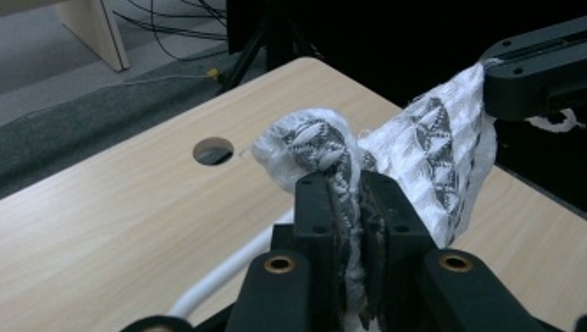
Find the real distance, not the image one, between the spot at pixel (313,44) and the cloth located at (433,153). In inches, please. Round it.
Roughly 56in.
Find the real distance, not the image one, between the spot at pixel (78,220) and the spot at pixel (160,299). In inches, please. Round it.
Roughly 5in.
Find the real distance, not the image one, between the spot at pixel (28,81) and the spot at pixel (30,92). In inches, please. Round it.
Roughly 3in.
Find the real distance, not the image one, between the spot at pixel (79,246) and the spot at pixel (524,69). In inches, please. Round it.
Roughly 15in.
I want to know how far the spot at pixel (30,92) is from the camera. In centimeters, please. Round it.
Estimated at 150cm.
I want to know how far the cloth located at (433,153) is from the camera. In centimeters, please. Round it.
13cm.
